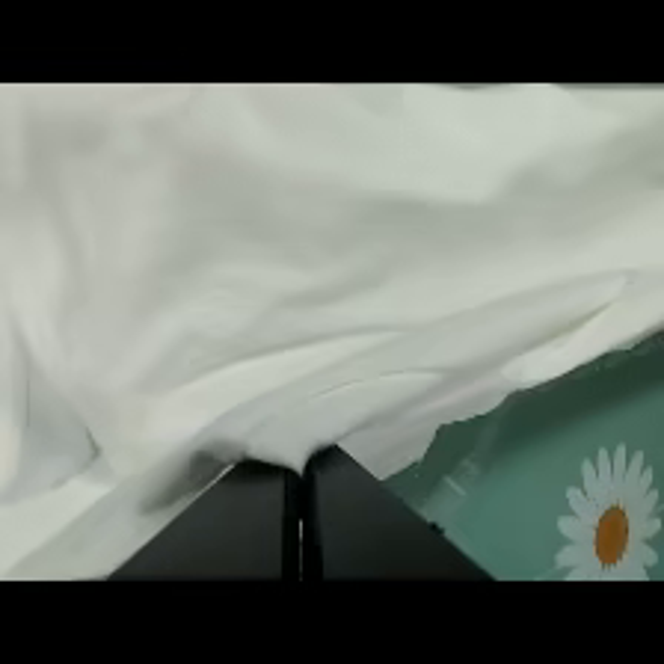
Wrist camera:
How far back from the lens is pixel (552, 552)? Use meters. No need to be exact. Format: JSON
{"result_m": 0.43}

How far back from the lens is pixel (603, 413)? Use meters. No need to be exact. Format: JSON
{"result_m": 0.45}

How far back from the lens is pixel (555, 389)? Use meters. No need to be exact. Format: JSON
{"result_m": 0.42}

How far back from the lens is pixel (558, 401)? Use meters. No need to be exact. Format: JSON
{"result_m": 0.43}

